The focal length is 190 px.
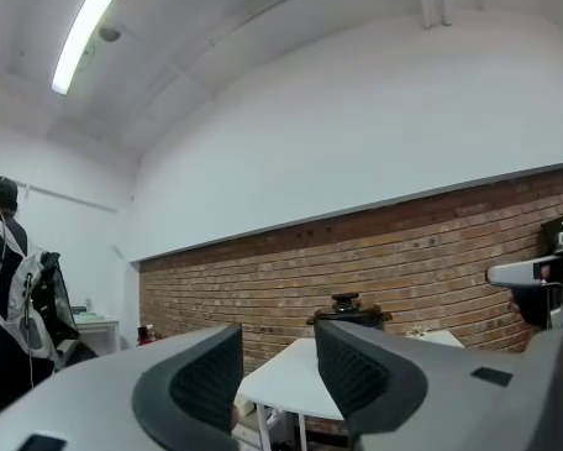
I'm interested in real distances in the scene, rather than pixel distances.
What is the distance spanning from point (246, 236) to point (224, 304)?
21.47 inches

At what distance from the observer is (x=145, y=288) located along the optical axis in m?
1.990

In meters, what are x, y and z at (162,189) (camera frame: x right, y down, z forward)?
(-1.330, -0.409, 1.862)

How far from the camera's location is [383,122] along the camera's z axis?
33.90 inches

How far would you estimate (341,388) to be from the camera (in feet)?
0.214

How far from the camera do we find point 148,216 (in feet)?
6.269

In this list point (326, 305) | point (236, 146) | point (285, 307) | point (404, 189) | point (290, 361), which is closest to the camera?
point (290, 361)

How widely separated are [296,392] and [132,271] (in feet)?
8.713

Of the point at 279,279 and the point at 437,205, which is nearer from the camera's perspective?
the point at 437,205

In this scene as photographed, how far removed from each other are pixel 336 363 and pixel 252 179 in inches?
48.02

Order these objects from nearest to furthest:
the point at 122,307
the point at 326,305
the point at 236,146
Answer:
the point at 326,305
the point at 236,146
the point at 122,307

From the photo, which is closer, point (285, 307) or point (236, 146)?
point (285, 307)

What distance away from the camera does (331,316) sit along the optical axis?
58.1 cm

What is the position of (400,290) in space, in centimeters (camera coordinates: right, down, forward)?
(58.6, 31.8, 79.7)

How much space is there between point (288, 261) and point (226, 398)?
107.5cm

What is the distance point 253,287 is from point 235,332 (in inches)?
47.15

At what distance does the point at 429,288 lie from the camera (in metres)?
0.734

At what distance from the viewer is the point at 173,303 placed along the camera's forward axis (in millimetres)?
1621

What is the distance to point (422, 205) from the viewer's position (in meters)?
0.825

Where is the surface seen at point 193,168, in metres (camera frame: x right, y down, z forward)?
(-0.824, -0.538, 1.616)

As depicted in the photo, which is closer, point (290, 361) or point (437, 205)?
point (290, 361)

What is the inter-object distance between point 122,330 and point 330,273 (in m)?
2.673

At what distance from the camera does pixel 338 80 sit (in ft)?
3.438
